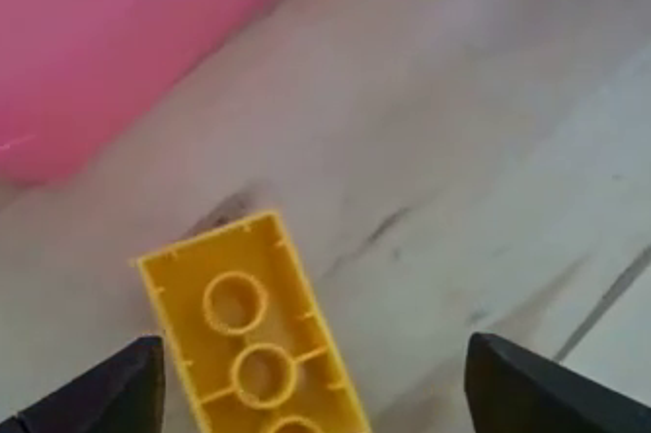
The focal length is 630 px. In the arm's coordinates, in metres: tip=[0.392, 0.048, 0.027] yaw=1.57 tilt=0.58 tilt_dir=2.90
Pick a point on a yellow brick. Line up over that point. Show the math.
Yellow brick: at (266, 379)
Spot straight below the gripper: (297, 363)
Offset right in the image ≈ -0.006 m
Offset up in the image ≈ -0.003 m
Image right, in the arm's axes = (cos(yaw), sin(yaw)) = (cos(1.57), sin(1.57)) = (0.001, 1.000)
Image up, in the arm's axes = (-sin(yaw), cos(yaw)) = (-1.000, 0.001)
Move = offset right · image right + offset up · image up = -0.006 · (0.001, 1.000) + (-0.003) · (-1.000, 0.001) = (0.003, -0.006) m
Target = tip + move = (0.392, 0.048) + (0.003, -0.006) = (0.395, 0.042) m
Length of the move = √(0.003² + (-0.006)²) = 0.007 m
Already lined up (within 0.02 m)? 0.007 < 0.02, so yes
